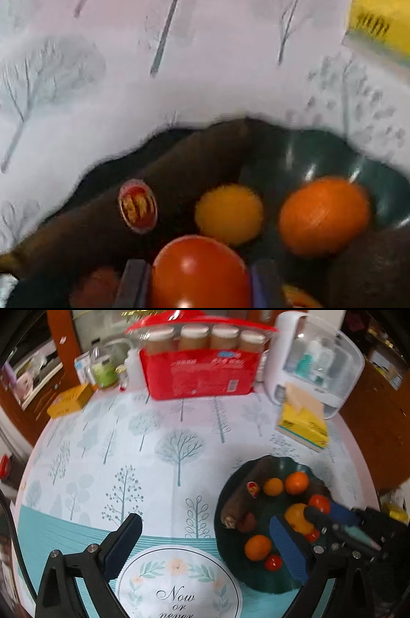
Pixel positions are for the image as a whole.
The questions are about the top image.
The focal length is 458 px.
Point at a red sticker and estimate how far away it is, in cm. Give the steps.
Location: (123, 209)
Opposite edges: (131, 179), (145, 233)
Size in pixels = √((145 - 131)² + (233 - 179)²) = 56 px
True size ≈ 2.8 cm
Distance = focal length × true size / size in pixels = 458 × 2.8 / 56 = 22.9 cm
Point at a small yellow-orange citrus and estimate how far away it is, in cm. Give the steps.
Location: (230, 214)
Opposite edges: (199, 199), (262, 227)
Size in pixels = √((262 - 199)² + (227 - 199)²) = 69 px
True size ≈ 3.5 cm
Distance = focal length × true size / size in pixels = 458 × 3.5 / 69 = 23.2 cm
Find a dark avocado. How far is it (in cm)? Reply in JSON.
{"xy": [400, 299], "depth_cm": 16.9}
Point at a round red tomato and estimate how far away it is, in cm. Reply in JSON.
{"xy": [200, 292], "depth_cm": 10.5}
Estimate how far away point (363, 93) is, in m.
0.294
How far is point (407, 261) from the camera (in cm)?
17.6
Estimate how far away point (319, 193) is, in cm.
21.2
